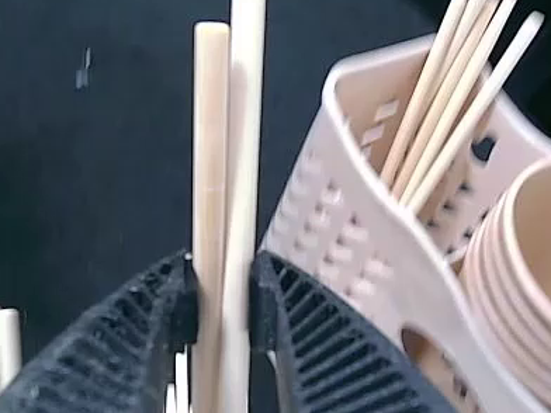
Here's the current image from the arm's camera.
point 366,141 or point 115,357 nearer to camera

point 115,357

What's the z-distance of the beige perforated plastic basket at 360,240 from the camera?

approx. 24.1 cm

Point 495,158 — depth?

approx. 26.1 cm

